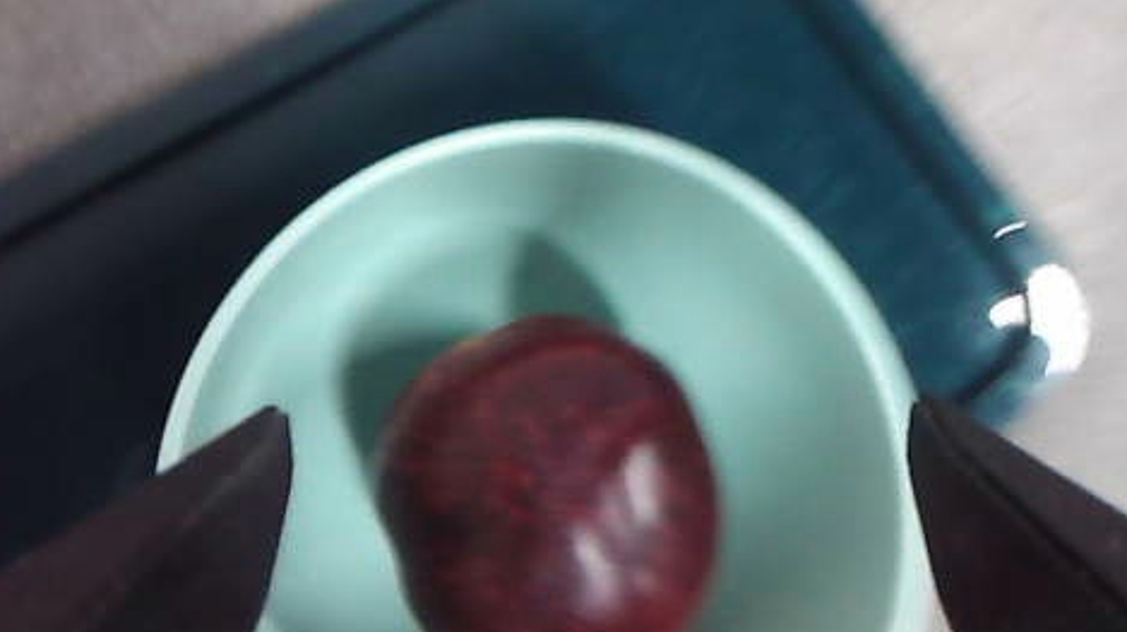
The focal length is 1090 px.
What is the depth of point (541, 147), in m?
0.198
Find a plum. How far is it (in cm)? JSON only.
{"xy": [601, 556], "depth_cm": 16.6}
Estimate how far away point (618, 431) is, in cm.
17.7
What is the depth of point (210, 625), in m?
0.102
